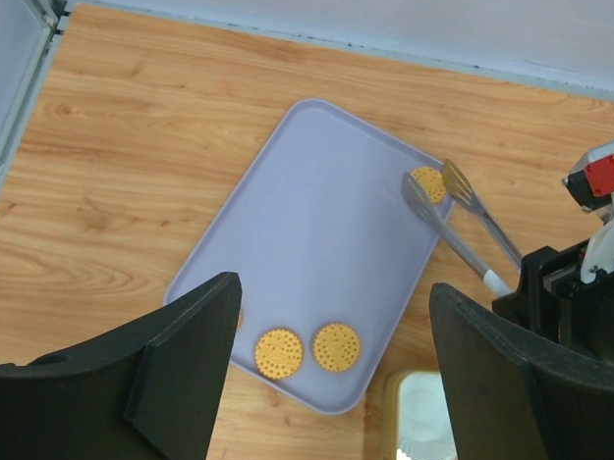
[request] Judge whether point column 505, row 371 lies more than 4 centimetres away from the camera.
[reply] yes
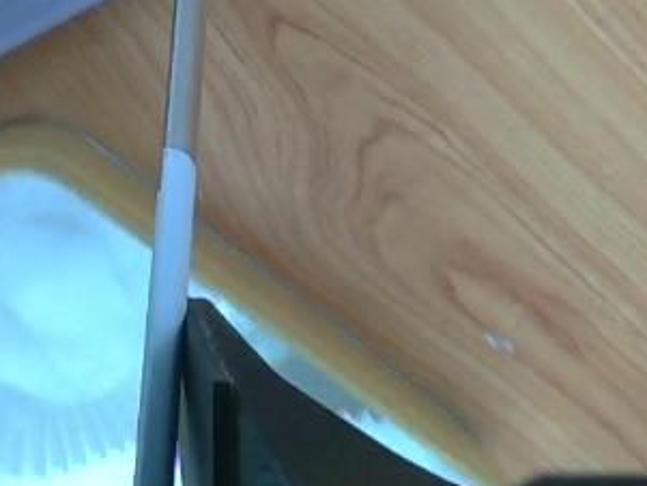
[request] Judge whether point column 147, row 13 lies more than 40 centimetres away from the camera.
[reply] no
